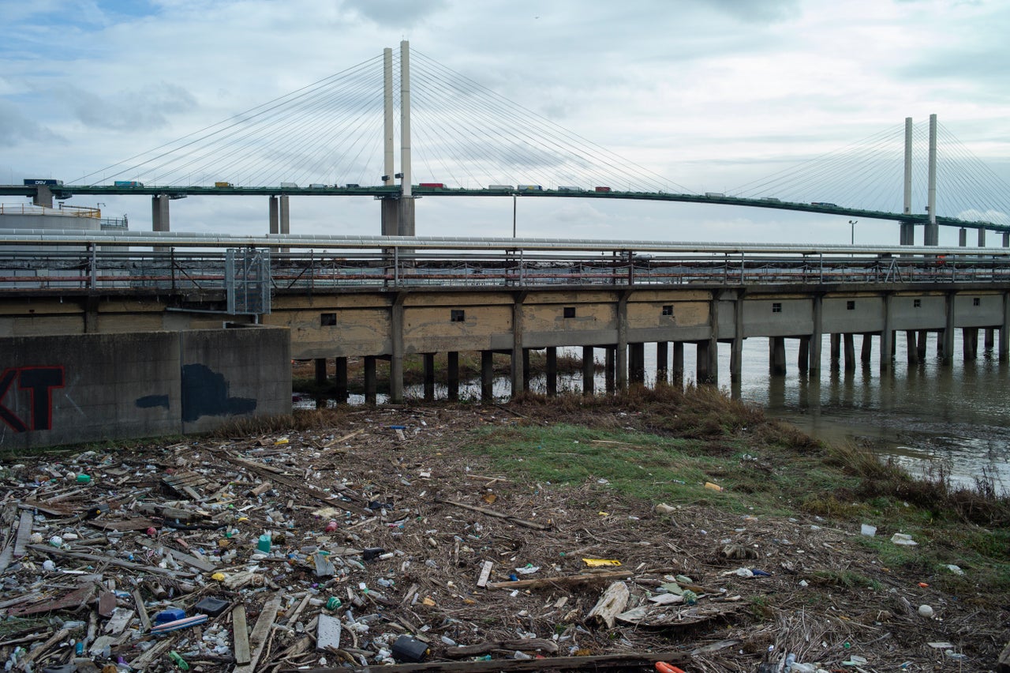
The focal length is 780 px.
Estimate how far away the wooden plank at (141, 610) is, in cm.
693.9
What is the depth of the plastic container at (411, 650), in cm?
652.3
